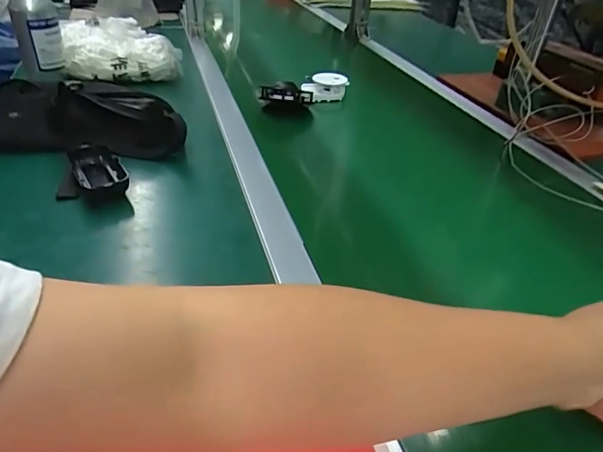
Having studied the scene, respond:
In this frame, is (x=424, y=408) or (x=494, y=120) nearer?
(x=424, y=408)

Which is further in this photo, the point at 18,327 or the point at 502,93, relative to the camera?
the point at 502,93

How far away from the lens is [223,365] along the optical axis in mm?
196

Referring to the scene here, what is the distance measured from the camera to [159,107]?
0.643m

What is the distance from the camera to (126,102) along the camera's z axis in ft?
2.083

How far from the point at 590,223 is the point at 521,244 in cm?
13.7

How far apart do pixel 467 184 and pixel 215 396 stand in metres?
0.827

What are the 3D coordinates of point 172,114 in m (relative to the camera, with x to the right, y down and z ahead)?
(-0.177, -0.152, 0.621)

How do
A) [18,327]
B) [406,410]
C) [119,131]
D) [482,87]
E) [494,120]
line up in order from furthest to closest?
[482,87]
[494,120]
[119,131]
[406,410]
[18,327]

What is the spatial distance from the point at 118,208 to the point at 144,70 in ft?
1.400

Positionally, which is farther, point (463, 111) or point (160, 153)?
point (463, 111)

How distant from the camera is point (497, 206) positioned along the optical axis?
36.48 inches

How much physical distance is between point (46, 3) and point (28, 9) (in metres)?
0.046

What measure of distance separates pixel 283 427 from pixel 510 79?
769 mm

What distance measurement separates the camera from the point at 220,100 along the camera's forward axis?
0.876 metres

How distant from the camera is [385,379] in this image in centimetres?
22.4

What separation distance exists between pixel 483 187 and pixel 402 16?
96.3 cm

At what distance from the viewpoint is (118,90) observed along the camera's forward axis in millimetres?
666

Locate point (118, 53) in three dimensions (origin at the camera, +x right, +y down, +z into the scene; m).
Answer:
(-0.344, -0.324, 0.846)

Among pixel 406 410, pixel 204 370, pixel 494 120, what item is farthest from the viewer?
pixel 494 120

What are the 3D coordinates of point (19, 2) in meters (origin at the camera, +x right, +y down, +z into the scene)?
(-0.475, -0.376, 0.754)

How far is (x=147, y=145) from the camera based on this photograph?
0.621 metres

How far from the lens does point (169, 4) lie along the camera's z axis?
4.772 feet
